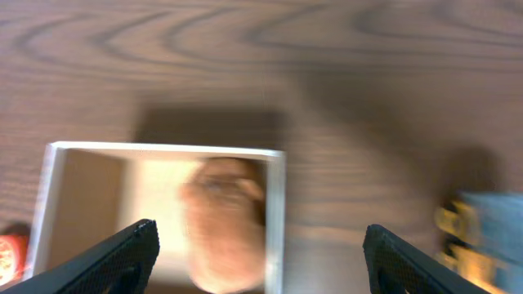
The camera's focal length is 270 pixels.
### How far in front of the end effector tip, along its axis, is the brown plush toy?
10.8 cm.

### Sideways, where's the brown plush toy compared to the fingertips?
Left 3.0 cm.

